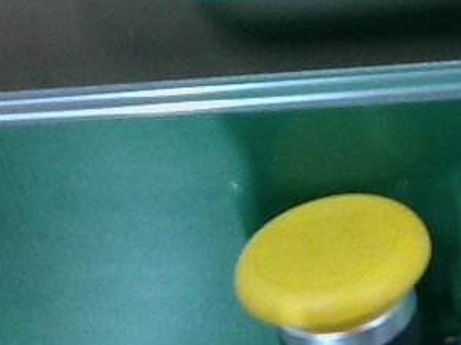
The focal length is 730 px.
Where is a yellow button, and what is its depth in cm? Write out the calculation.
Position in the image: (338, 258)
Endpoints: (246, 306), (419, 220)
Size in the image = √((419 − 246)² + (306 − 220)²) = 193 px
True size ≈ 4.1 cm
Depth = focal length × true size / size in the image = 730 × 4.1 / 193 = 15.5 cm
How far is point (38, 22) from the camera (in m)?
0.22
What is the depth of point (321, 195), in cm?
16.2
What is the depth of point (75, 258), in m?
0.17
